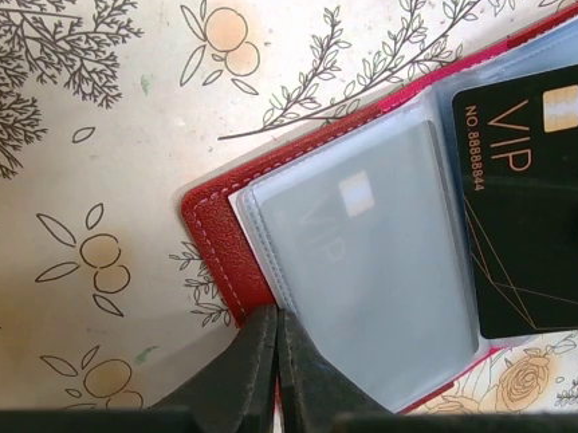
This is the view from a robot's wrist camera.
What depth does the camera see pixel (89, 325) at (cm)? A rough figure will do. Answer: The camera is 13 cm from pixel (89, 325).
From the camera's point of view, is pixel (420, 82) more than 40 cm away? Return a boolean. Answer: False
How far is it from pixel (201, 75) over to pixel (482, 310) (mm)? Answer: I'd say 113 mm.
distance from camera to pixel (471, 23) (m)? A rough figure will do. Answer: It's roughly 0.15 m from the lens.
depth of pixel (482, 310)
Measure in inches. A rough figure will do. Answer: 7 in from the camera.
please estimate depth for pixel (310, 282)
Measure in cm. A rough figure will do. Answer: I'd estimate 15 cm.
